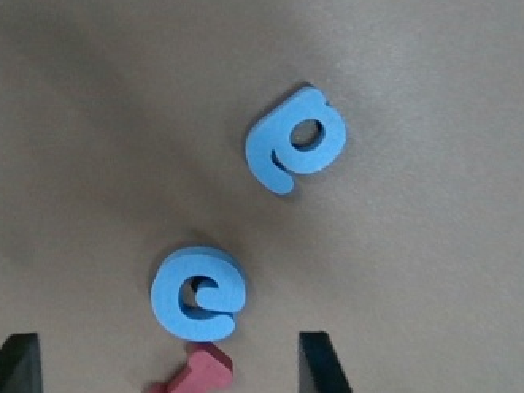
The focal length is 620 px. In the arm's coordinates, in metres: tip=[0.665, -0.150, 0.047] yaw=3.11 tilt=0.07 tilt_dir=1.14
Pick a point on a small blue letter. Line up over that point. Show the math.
Small blue letter: at (208, 320)
Going straight down, the gripper lands at: (179, 288)
Error right in the picture ≈ 0.010 m
Error up in the picture ≈ -0.012 m
Picture right, in the arm's axes = (cos(yaw), sin(yaw)) = (cos(3.11), sin(3.11)) = (-1.000, 0.032)
Picture up, in the arm's axes = (-sin(yaw), cos(yaw)) = (-0.032, -1.000)
Move = error right × picture right + error up × picture up = 0.010 × (-1.000, 0.032) + (-0.012) × (-0.032, -1.000) = (-0.010, 0.012) m
Goal = tip + move = (0.665, -0.150) + (-0.010, 0.012) = (0.655, -0.138) m
Length of the move = √((-0.010)² + 0.012²) = 0.016 m
Lined up to begin with (within 0.02 m)? 0.016 < 0.02, so yes
